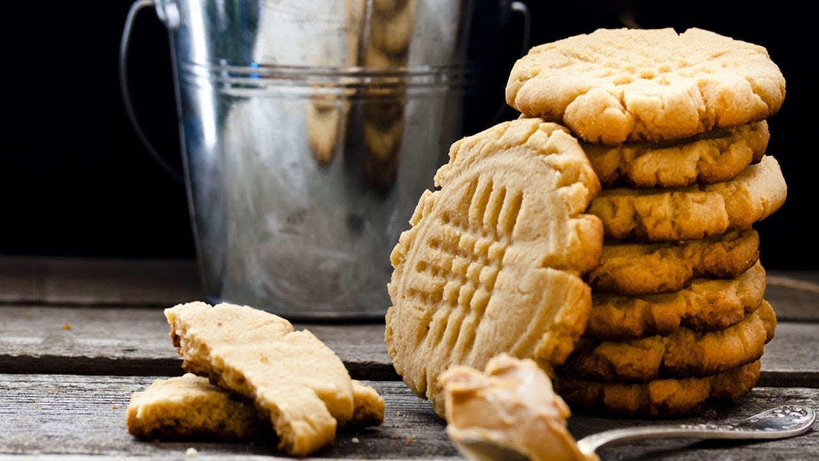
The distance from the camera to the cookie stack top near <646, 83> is 0.370 m.
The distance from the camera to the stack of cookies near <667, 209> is 0.361 m.
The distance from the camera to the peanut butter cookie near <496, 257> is 0.365 m.
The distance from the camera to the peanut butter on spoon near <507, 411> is 0.317 m.
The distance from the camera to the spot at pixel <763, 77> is 0.374 m.
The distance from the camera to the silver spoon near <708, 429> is 0.356 m.
